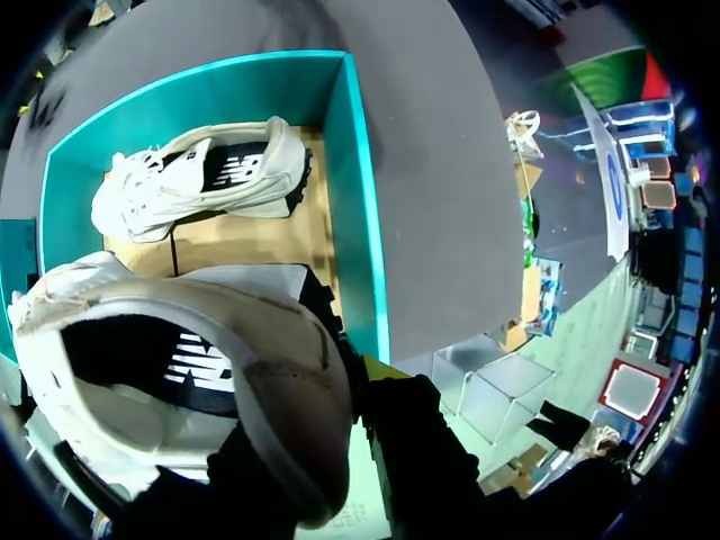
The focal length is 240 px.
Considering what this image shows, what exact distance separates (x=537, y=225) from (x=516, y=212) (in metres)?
0.955

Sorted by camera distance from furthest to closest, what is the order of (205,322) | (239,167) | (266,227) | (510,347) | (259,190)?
1. (510,347)
2. (266,227)
3. (239,167)
4. (259,190)
5. (205,322)

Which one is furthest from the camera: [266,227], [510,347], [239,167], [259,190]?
[510,347]

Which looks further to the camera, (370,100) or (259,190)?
(370,100)

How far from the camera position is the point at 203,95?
5.73 inches

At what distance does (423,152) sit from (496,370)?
112.5 centimetres

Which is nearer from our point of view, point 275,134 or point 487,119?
point 275,134

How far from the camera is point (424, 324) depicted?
0.344 m

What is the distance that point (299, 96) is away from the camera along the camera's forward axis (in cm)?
19.5

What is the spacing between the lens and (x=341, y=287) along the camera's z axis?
285mm

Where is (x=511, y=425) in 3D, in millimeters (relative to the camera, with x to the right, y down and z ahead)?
(762, 748, 760)

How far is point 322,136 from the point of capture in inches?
10.62

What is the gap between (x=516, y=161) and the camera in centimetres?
71.7

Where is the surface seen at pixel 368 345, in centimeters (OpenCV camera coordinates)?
(1.5, 6.8, 20.3)

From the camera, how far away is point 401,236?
1.048 feet

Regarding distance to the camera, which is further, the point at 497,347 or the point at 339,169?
the point at 497,347

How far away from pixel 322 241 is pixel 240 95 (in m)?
0.195

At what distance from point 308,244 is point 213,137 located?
16.6 centimetres

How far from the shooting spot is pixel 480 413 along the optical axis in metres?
0.874

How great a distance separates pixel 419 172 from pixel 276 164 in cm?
22.6

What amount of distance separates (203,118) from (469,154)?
0.394m

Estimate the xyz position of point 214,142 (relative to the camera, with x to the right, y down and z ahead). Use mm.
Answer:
(-136, -126, 183)

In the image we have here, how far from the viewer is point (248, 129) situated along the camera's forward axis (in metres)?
0.176
